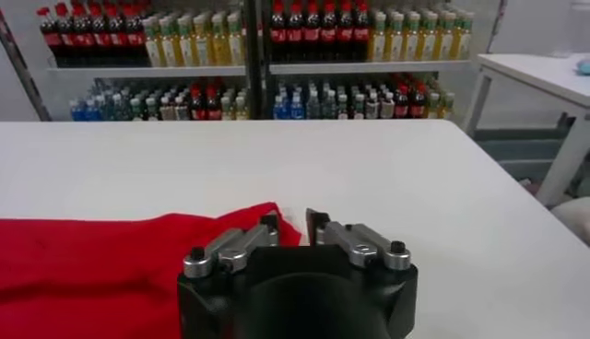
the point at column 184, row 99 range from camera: 1420 mm.
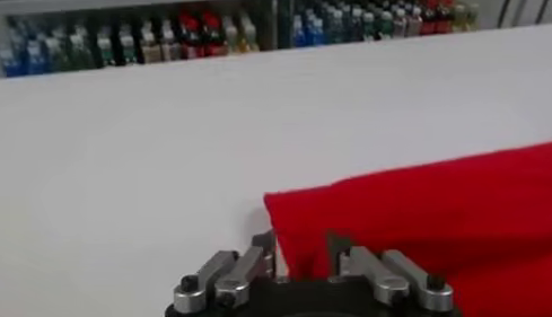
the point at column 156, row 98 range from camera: 459 mm.
